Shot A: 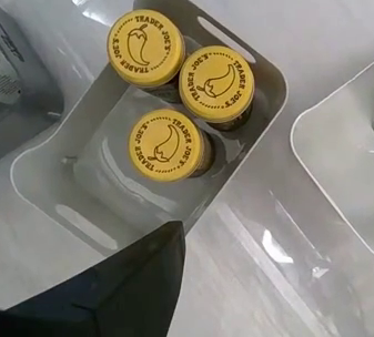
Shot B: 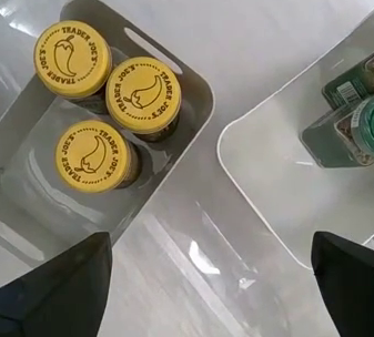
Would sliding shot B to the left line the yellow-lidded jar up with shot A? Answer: no
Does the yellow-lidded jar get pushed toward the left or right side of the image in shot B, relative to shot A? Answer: left
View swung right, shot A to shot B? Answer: yes
